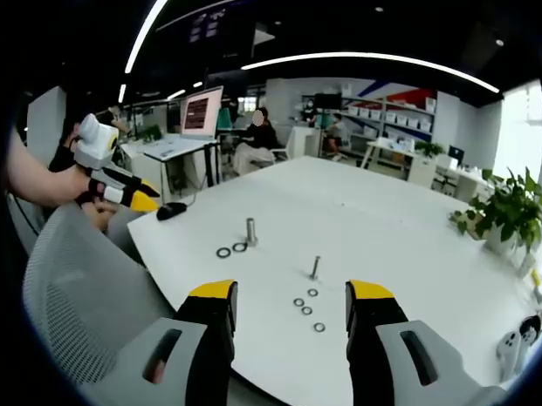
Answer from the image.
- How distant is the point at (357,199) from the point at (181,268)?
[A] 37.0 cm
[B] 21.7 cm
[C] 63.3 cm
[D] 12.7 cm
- C
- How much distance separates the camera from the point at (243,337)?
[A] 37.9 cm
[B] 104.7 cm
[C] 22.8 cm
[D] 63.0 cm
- C
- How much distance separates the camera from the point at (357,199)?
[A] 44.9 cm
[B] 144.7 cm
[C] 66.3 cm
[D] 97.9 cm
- C
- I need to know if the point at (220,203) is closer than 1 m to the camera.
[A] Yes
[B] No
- A
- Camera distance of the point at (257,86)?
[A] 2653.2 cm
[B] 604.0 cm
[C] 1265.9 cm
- B
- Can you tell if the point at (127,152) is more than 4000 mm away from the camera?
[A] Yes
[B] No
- B
